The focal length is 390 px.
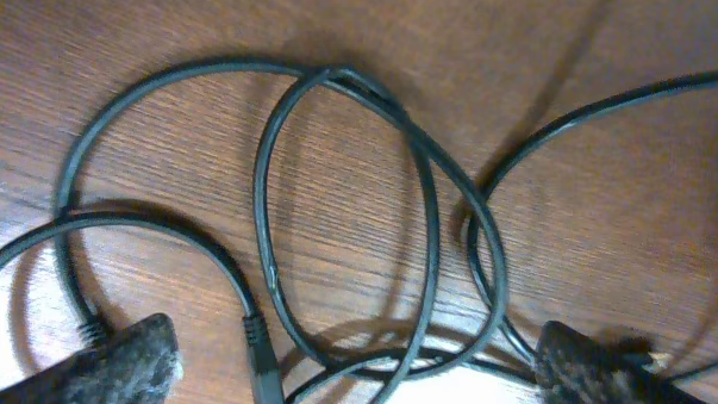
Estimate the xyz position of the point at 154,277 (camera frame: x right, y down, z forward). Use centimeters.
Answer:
(-8.9, 3.3, 16.8)

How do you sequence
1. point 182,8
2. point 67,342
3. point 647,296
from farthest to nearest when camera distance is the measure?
1. point 647,296
2. point 67,342
3. point 182,8

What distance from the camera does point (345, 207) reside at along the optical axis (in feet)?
0.555

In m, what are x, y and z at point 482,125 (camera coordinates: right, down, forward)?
(0.054, -0.033, 0.167)

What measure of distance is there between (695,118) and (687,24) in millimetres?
42

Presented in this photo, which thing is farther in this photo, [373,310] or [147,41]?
[373,310]

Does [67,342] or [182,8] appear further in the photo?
[67,342]

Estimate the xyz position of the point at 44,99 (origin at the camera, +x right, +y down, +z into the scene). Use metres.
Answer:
(-0.121, -0.039, 0.149)

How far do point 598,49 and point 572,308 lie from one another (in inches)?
4.80

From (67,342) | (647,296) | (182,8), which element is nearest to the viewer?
(182,8)

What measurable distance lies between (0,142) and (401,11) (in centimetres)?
16.5

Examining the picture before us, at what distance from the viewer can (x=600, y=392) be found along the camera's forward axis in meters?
0.073

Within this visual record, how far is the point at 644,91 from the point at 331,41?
12.7cm

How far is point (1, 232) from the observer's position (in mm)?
158

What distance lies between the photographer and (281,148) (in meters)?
0.161

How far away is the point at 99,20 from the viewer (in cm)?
14.5

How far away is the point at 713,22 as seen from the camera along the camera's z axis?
0.545ft

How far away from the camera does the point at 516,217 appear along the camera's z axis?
0.177m

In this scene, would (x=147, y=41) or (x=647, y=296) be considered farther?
(x=647, y=296)

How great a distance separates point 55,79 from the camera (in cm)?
14.8

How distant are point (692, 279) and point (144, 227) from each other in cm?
26.3

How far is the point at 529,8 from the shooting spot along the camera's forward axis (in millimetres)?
158

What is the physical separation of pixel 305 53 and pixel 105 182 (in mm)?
97
